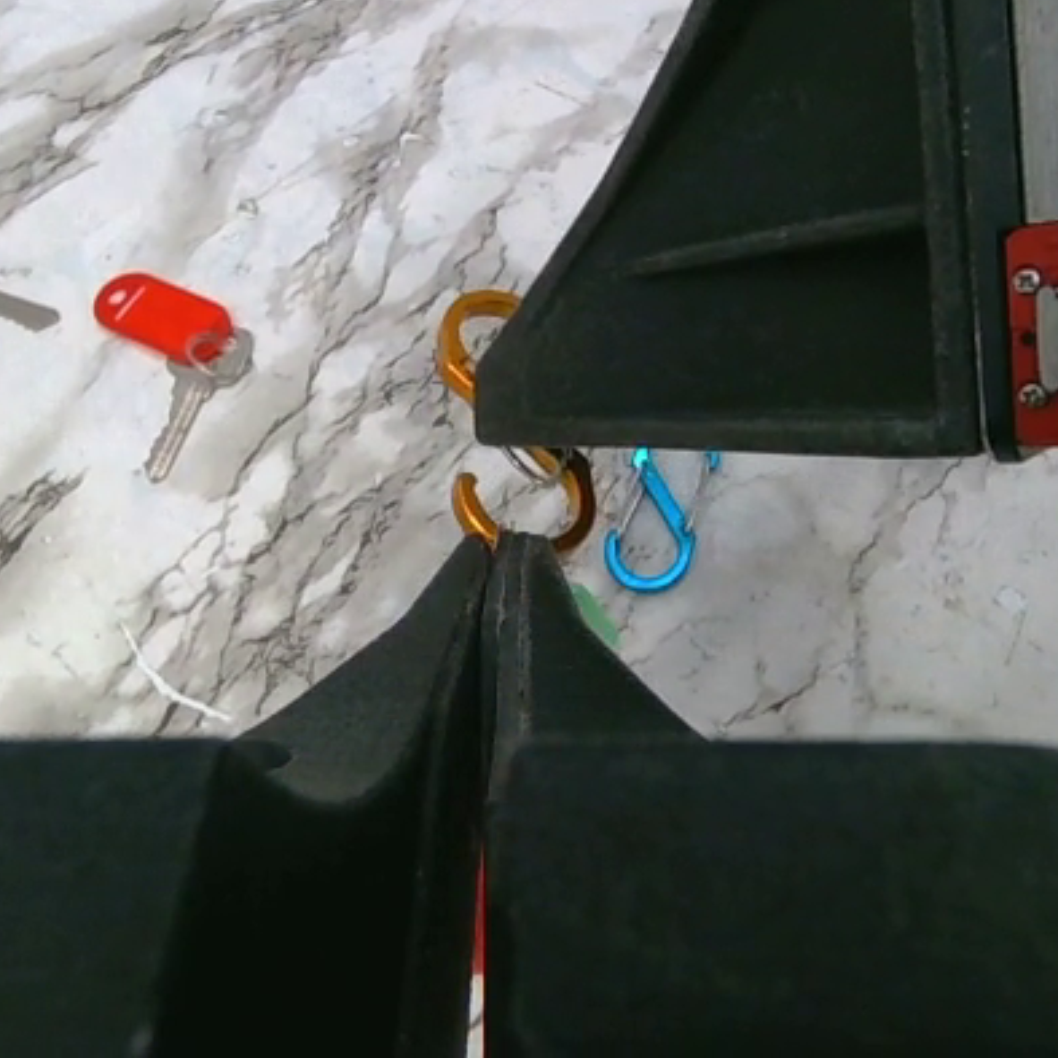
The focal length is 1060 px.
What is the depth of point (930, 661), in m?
0.261
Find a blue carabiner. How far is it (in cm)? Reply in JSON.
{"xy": [680, 519], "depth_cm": 27.8}
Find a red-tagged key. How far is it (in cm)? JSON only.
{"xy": [143, 307], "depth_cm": 32.5}
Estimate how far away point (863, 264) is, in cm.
11.9
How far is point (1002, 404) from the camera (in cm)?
9.4
